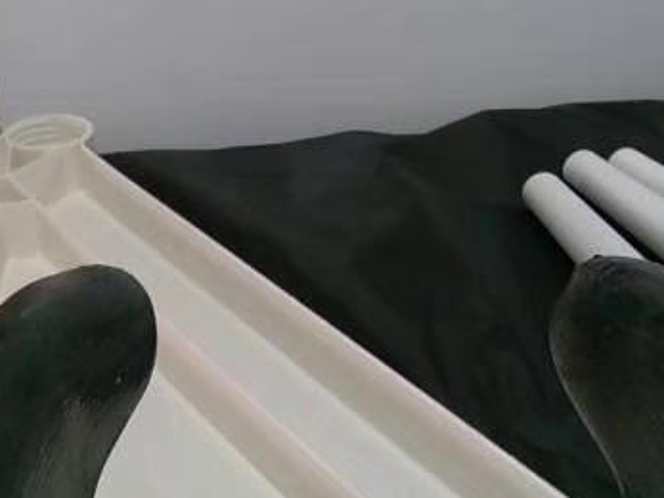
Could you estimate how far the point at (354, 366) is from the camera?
approx. 30.1 cm
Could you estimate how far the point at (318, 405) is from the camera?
approx. 29.0 cm
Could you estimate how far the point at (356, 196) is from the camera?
approx. 46.7 cm
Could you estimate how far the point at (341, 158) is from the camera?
approx. 51.5 cm
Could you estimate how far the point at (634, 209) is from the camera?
approx. 44.5 cm
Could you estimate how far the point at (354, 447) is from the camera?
approx. 27.2 cm
